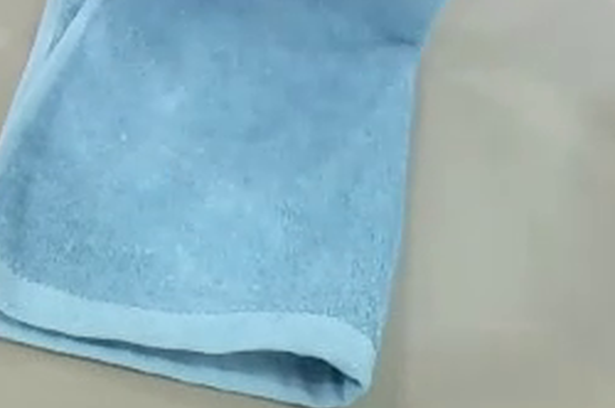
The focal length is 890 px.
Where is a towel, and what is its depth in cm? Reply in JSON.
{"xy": [185, 210], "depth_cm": 35.3}
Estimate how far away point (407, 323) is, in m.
0.337
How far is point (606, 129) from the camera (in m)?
0.411
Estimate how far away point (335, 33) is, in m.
0.395
